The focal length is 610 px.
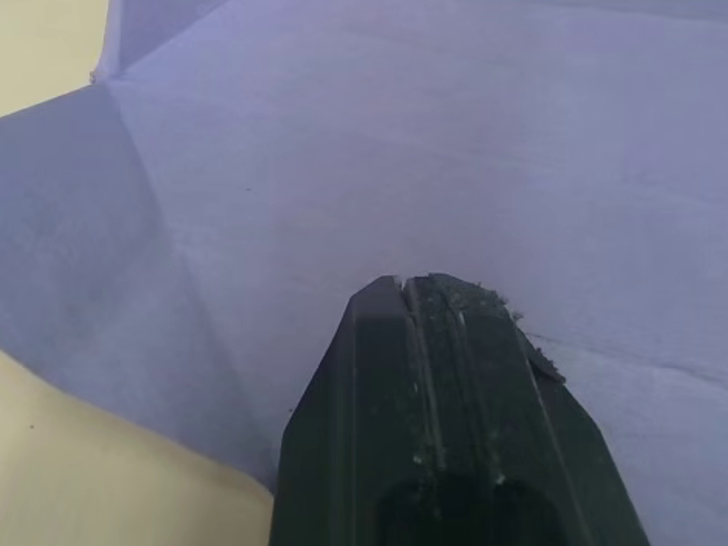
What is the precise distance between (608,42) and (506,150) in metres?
0.04

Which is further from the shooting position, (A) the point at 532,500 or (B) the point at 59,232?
(B) the point at 59,232

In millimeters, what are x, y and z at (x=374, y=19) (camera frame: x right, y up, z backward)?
(3, 60, -141)

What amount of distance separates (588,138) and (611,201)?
15 millimetres

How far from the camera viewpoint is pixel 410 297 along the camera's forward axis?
0.255 feet

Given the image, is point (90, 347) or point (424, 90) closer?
point (90, 347)

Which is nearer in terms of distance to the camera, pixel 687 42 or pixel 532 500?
pixel 532 500

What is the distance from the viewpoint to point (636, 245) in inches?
4.17

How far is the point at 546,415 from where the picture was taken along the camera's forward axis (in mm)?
62

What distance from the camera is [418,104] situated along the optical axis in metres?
0.13

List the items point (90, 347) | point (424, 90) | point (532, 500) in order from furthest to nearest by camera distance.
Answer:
point (424, 90) > point (90, 347) > point (532, 500)

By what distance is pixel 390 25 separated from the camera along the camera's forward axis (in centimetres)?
13.9

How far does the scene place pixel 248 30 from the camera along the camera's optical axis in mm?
137

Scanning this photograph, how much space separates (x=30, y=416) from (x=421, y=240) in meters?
0.07

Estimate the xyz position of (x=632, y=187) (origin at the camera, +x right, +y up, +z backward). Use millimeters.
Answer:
(50, 16, -112)

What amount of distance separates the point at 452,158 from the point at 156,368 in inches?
2.64

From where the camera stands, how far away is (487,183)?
11.6 cm

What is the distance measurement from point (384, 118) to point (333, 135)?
0.01m

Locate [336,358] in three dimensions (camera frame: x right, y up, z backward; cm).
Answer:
(-0.3, -1.0, -7.1)

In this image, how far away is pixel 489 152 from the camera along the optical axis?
12.0 centimetres

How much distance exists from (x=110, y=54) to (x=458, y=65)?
75 mm

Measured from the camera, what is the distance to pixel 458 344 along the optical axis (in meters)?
0.07

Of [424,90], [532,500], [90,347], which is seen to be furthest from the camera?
[424,90]
